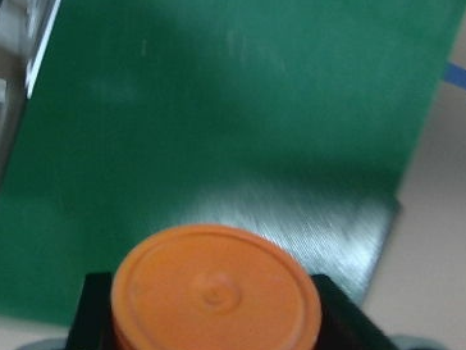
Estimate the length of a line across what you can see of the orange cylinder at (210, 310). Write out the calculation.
Physical size: about 4.5 cm
Opposite edges: (113, 310), (320, 310)
Apparent size = 320 - 113 = 207 px
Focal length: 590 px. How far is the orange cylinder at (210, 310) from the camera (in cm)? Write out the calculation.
Depth = focal length * physical size / apparent size = 590 * 4.5 / 207 = 12.8 cm
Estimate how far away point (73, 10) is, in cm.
18.9
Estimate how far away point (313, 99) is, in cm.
21.9
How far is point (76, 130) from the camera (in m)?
0.197
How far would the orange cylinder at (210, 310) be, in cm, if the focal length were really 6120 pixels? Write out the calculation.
Depth = focal length * physical size / apparent size = 6120 * 4.5 / 207 = 133.0 cm
